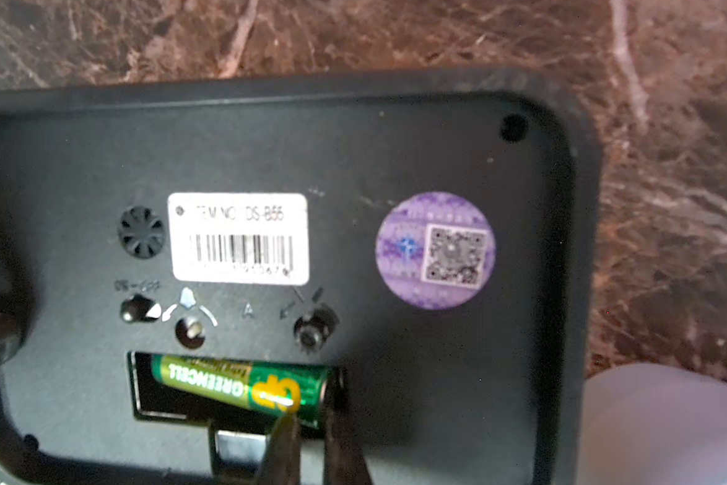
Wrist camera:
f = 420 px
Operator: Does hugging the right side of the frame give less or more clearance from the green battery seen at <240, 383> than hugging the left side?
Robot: more
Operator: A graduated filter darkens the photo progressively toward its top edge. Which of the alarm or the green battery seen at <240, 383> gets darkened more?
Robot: the alarm
